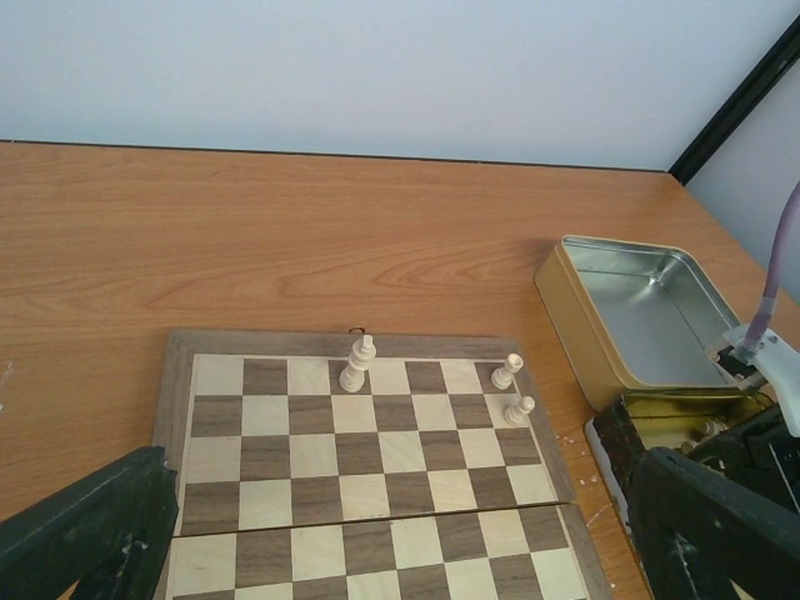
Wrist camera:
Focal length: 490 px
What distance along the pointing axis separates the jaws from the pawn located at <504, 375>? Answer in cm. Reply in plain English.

Approximately 26 centimeters.

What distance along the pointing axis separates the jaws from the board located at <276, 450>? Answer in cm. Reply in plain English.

Approximately 17 centimeters.

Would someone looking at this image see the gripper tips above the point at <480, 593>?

Yes.

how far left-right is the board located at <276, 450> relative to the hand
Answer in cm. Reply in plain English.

Roughly 8 centimeters to the left.

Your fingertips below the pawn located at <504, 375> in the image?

Yes.

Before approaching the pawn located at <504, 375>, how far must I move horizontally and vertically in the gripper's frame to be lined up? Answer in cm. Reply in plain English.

Go 8 centimeters to the right and 15 centimeters down.

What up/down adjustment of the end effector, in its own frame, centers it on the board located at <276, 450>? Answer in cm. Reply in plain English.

It's 15 centimeters down.

